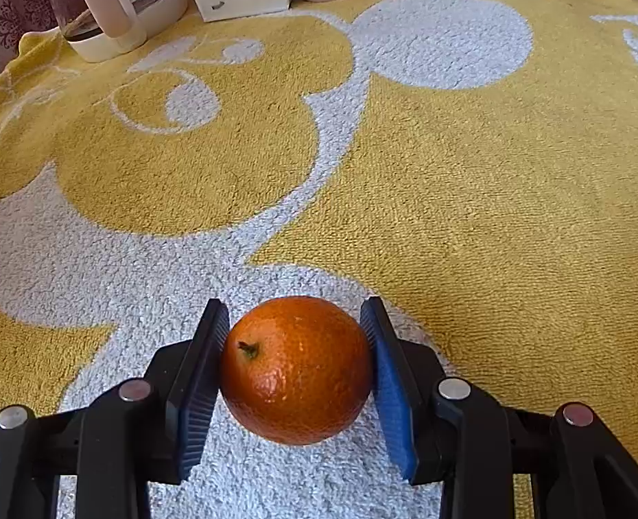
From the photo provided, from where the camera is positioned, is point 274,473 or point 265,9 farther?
point 265,9

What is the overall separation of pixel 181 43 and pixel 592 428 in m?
0.394

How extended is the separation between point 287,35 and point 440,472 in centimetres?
29.8

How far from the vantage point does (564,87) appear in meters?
0.201

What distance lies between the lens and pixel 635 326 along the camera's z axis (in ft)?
0.393

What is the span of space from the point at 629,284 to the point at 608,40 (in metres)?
0.213

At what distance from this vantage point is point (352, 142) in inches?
8.10

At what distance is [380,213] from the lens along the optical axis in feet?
0.576

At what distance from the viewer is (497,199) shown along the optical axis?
0.167 m

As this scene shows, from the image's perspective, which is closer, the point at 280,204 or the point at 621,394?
the point at 621,394

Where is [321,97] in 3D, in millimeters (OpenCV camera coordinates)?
(2, -95, 234)

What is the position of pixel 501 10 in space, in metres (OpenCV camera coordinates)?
(0.146, -0.185, 0.262)

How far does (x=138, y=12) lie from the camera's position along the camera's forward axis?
33.3 centimetres

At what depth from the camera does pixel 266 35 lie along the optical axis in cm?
29.0

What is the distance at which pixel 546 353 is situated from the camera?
125mm

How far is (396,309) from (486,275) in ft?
0.119

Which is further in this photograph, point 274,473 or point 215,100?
point 215,100

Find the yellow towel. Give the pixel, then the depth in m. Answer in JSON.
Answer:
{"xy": [470, 175], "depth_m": 0.178}

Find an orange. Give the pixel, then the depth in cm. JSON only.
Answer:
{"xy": [296, 371], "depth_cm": 9.2}
